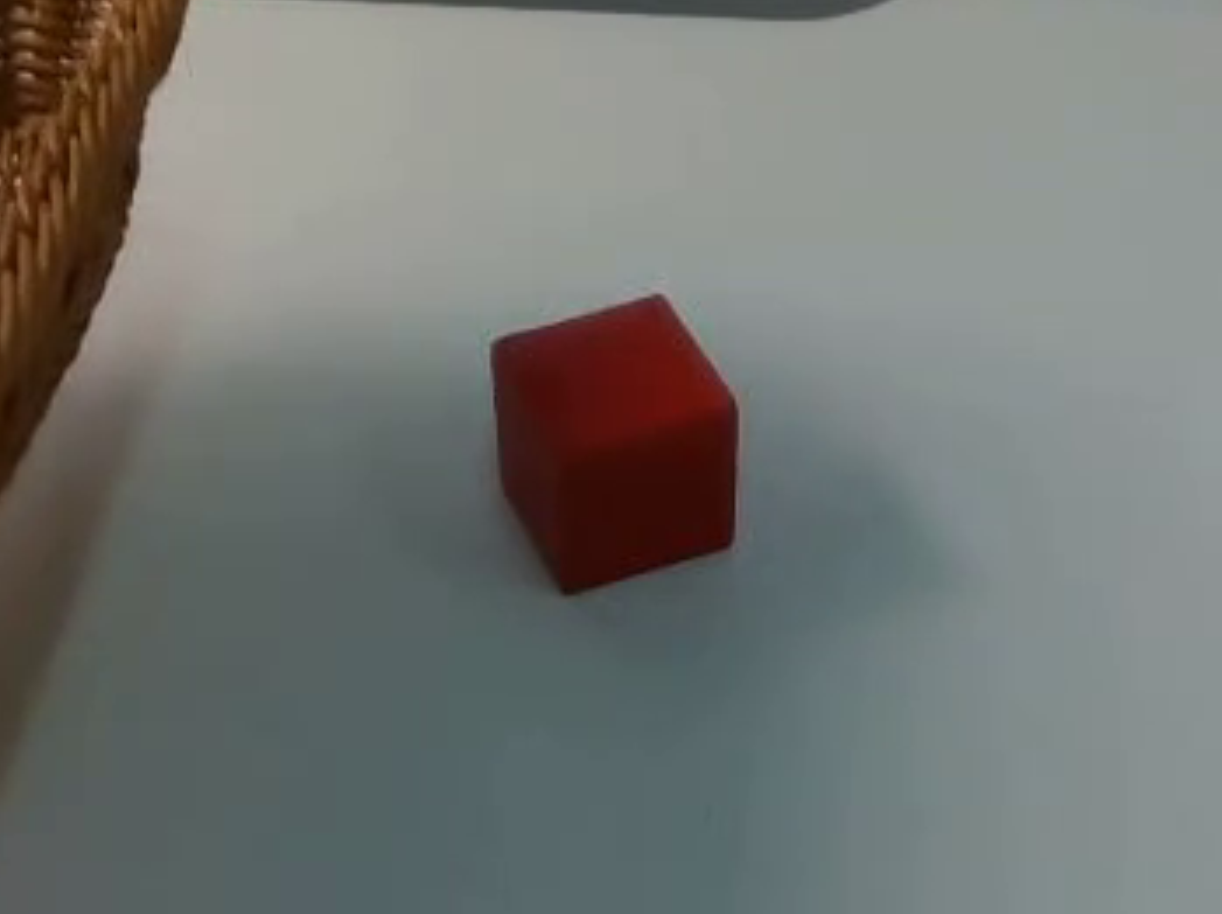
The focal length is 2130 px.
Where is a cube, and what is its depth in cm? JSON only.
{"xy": [611, 435], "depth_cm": 52.4}
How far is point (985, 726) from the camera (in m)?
0.519
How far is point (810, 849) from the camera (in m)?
0.497
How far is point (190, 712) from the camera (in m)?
0.539
